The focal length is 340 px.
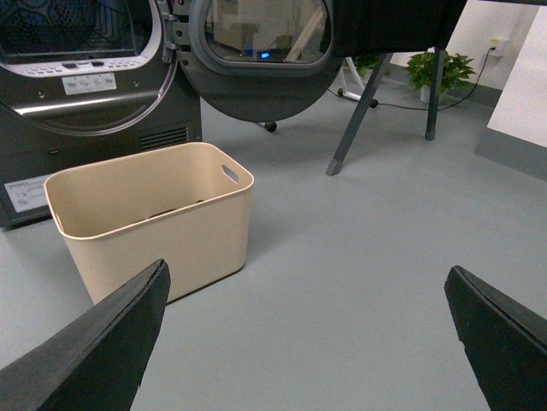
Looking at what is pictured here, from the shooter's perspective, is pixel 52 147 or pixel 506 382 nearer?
pixel 506 382

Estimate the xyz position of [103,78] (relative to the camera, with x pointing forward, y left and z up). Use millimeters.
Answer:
(901, 451, 352)

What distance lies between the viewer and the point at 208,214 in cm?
66.4

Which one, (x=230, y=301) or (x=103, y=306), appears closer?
(x=103, y=306)

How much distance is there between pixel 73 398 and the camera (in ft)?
0.198

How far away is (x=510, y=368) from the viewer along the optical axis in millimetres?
77

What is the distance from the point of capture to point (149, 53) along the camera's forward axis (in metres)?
0.949

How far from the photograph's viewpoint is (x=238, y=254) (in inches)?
30.64

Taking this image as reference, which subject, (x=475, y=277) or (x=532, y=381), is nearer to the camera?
(x=532, y=381)

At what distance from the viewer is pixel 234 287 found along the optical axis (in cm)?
79.4

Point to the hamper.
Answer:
[153,215]

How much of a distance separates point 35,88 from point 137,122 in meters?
0.247

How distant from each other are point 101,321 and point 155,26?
105.9 centimetres

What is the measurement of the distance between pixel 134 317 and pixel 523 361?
87 millimetres

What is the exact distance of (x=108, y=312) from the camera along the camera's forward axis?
0.074m

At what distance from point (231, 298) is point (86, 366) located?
0.726 meters

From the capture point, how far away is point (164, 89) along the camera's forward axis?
98.0cm

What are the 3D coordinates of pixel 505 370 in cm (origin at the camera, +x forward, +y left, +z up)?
(7.8, -5.4, -3.7)
